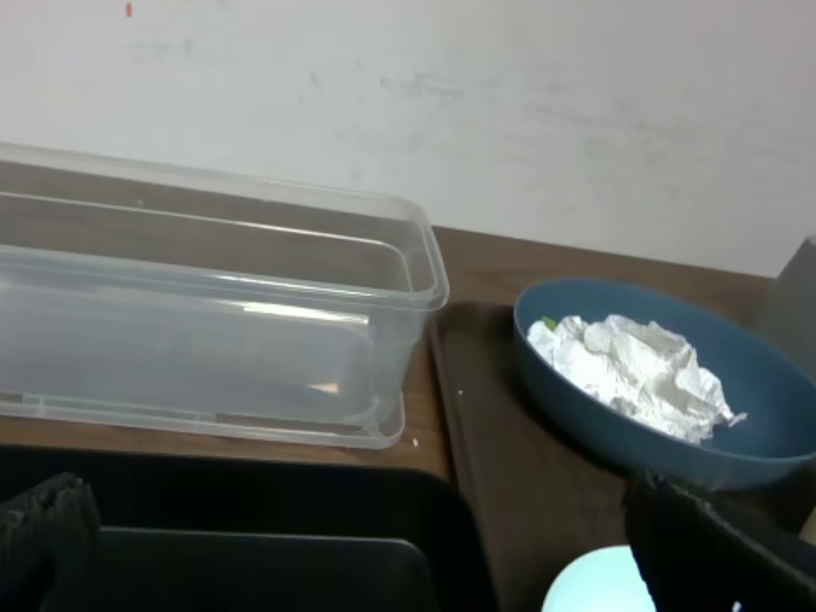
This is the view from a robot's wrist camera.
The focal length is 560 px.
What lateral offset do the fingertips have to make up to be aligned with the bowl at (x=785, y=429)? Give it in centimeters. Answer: 27.5cm right
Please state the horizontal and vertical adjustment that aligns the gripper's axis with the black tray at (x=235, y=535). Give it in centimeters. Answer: 5.6cm left, then 14.2cm down
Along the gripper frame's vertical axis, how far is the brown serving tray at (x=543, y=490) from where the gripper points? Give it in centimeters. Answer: 16.4cm down
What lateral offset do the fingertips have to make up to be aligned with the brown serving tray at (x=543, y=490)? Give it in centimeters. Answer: 10.6cm right
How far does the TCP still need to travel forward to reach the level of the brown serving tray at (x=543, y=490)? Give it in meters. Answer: 0.169m
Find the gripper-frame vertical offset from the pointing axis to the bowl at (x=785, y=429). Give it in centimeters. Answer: 15.8cm down
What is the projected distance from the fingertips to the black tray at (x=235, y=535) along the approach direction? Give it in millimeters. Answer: 117mm
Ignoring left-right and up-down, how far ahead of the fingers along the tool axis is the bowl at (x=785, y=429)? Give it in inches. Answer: 8.4in
